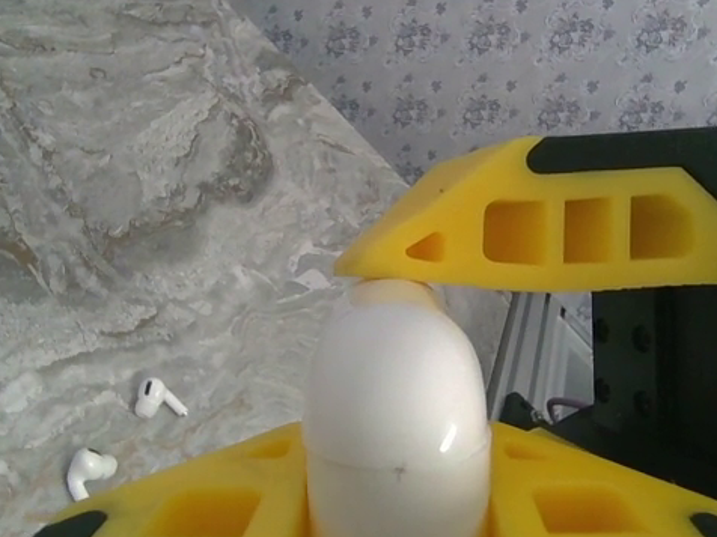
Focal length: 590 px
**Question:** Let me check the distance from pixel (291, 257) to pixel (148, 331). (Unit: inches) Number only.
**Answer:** 5.9

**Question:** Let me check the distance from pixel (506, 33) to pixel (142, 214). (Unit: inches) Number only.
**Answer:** 17.2

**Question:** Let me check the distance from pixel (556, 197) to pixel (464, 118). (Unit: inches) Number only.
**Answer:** 25.1

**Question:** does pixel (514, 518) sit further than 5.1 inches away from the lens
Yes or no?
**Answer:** No.

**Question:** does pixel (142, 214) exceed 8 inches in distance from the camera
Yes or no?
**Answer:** Yes.

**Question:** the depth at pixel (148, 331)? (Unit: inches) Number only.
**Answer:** 15.0

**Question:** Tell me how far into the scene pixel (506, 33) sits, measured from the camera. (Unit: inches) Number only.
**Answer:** 24.8

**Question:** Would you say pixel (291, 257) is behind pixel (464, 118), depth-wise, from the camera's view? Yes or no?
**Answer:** No.

